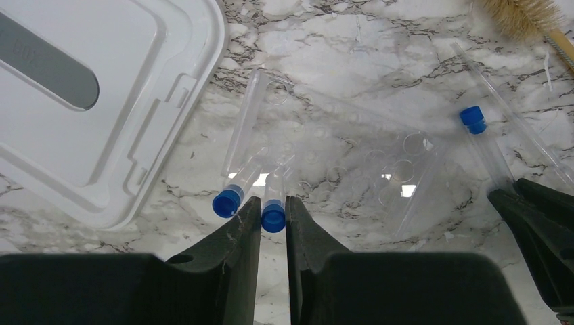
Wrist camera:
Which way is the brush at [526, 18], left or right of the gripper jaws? Easy: right.
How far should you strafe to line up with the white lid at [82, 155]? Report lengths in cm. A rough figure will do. It comes to 16 cm to the left.
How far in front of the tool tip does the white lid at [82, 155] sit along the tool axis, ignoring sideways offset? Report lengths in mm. Approximately 75 mm.
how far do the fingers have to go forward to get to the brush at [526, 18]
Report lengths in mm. The brush at [526, 18]: 104 mm.
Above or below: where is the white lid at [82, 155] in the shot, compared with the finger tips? The white lid at [82, 155] appears above the finger tips in the shot.
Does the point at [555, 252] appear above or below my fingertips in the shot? The point at [555, 252] appears below the fingertips in the shot.
